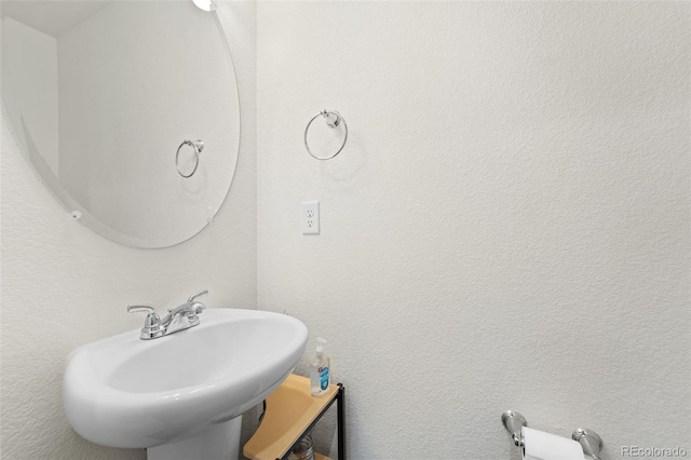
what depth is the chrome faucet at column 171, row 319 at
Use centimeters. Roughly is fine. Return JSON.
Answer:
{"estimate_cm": 82}
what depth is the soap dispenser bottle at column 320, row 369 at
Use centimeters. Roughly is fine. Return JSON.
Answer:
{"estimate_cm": 102}
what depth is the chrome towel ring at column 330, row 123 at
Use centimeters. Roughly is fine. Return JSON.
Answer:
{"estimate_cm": 107}
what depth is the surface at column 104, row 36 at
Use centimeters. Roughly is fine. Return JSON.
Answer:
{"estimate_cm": 80}
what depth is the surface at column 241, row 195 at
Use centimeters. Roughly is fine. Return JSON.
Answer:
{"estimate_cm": 115}
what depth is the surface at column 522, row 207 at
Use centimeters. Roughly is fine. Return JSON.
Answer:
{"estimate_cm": 86}
